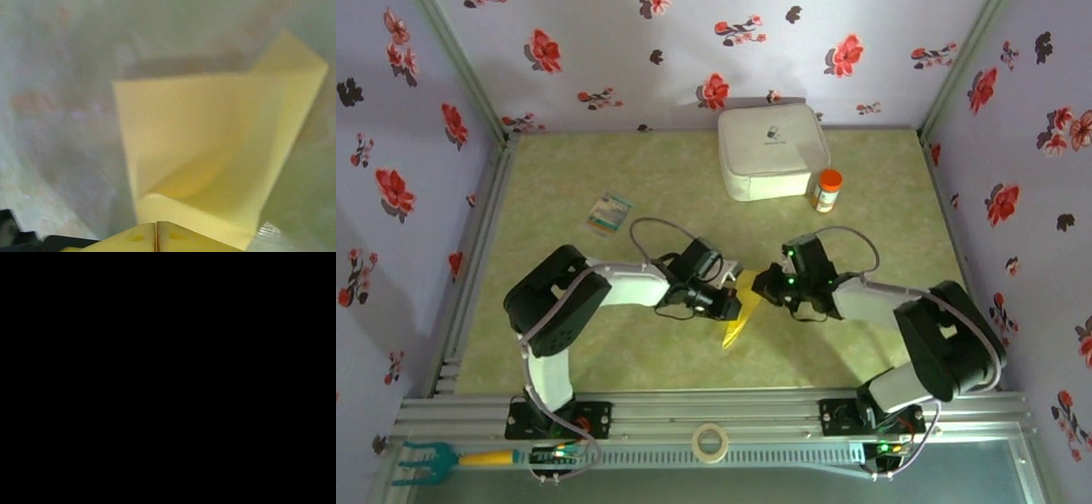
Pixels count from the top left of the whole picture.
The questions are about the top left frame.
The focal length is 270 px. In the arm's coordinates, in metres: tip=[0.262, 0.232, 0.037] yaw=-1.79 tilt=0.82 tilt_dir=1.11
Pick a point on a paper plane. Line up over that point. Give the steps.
Paper plane: pixel (219, 143)
Spot straight below the gripper: (199, 207)
Offset right in the picture ≈ 0.007 m
Offset up in the picture ≈ 0.028 m
Picture right, in the arm's axes = (cos(yaw), sin(yaw)) = (cos(-1.79), sin(-1.79)) = (-0.217, -0.976)
Picture up, in the arm's axes = (-sin(yaw), cos(yaw)) = (0.976, -0.217)
Move = offset right * picture right + offset up * picture up = 0.007 * (-0.217, -0.976) + 0.028 * (0.976, -0.217) = (0.026, -0.013) m
Target = tip + move = (0.262, 0.232) + (0.026, -0.013) = (0.288, 0.219) m
Length of the move = sqrt(0.026^2 + (-0.013)^2) = 0.029 m
Lined up to begin with (within 0.02 m)? 0.029 >= 0.02, so no
